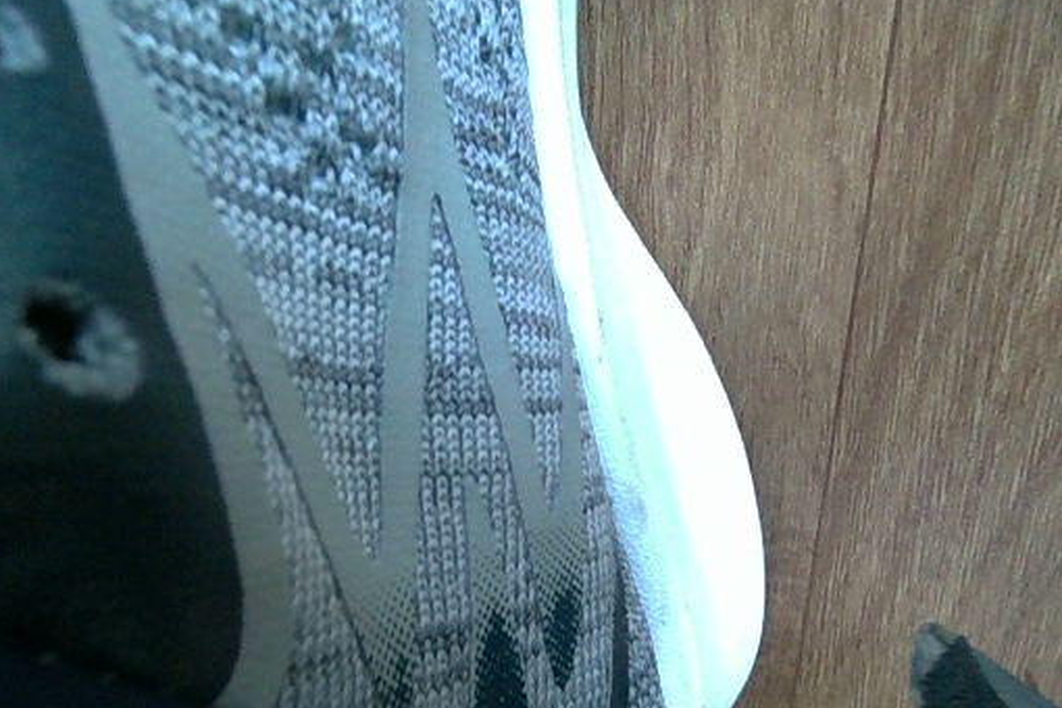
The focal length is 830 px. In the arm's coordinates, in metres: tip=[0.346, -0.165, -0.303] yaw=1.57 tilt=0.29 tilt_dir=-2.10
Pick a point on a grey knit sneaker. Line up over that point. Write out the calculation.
Grey knit sneaker: at (221, 521)
Where the gripper would land: (633, 644)
Error right in the image ≈ -0.018 m
Error up in the image ≈ 0.037 m
Image right, in the arm's axes = (cos(yaw), sin(yaw)) = (cos(1.57), sin(1.57)) = (0.001, 1.000)
Image up, in the arm's axes = (-sin(yaw), cos(yaw)) = (-1.000, 0.001)
Move = error right × image right + error up × image up = -0.018 × (0.001, 1.000) + 0.037 × (-1.000, 0.001) = (-0.037, -0.018) m
New position = tip + move = (0.346, -0.165) + (-0.037, -0.018) = (0.309, -0.183) m
Length of the move = √((-0.037)² + (-0.018)²) = 0.041 m
Lined up already (within 0.02 m)? 0.041 ≥ 0.02, so no
